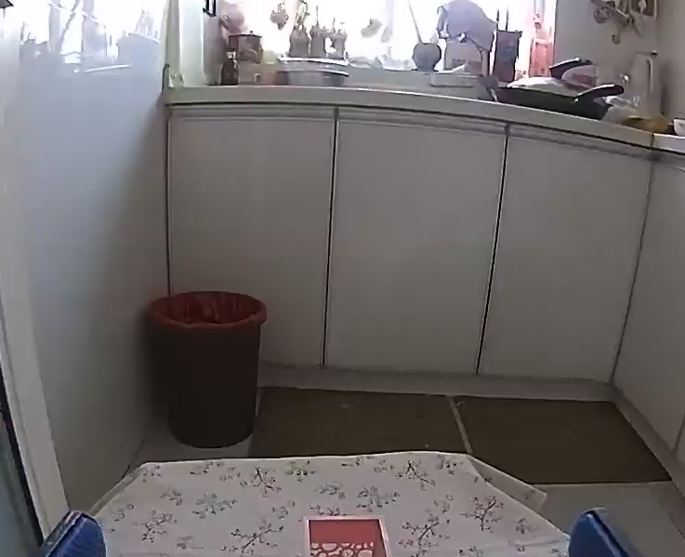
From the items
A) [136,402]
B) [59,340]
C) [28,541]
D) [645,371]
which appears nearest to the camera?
[28,541]

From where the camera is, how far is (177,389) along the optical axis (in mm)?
1197

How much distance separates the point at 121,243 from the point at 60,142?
318 millimetres

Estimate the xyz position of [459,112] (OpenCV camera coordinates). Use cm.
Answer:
(27.0, -39.4, 128.6)

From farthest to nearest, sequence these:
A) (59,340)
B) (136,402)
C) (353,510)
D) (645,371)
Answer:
1. (645,371)
2. (136,402)
3. (59,340)
4. (353,510)

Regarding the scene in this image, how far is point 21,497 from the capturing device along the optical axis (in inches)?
19.63

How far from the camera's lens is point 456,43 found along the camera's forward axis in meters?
1.722

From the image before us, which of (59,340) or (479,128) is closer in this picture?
(59,340)

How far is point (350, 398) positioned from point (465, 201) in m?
0.583

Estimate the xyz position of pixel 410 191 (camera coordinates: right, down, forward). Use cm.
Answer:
(15.9, -20.9, 134.4)

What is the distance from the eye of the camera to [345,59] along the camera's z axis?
1.827 meters

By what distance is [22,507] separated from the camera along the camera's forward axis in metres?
0.501

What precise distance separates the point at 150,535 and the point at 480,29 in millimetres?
1569

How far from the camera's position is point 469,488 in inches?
27.56

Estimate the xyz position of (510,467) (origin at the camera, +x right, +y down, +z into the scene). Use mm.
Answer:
(383, 419, 1207)

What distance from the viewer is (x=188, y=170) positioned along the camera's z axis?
4.380 ft

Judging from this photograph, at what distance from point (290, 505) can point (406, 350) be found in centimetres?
84.8

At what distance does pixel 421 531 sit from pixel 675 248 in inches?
38.32

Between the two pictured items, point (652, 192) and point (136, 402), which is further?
point (652, 192)

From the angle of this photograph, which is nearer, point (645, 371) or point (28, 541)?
point (28, 541)

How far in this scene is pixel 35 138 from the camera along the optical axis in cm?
71.0

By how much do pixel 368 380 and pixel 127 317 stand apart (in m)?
0.660

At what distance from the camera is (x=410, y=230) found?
4.501ft
